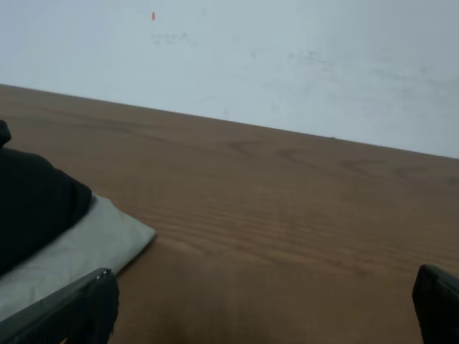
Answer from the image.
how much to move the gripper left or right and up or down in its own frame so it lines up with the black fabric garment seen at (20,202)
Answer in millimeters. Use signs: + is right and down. -173, 46
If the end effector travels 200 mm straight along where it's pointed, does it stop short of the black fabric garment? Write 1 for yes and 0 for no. 0
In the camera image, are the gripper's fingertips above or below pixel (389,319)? above
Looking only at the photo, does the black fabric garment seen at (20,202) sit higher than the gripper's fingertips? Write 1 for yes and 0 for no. 1
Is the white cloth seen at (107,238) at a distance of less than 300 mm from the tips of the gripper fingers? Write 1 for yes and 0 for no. 1
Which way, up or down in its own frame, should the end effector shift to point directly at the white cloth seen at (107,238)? down
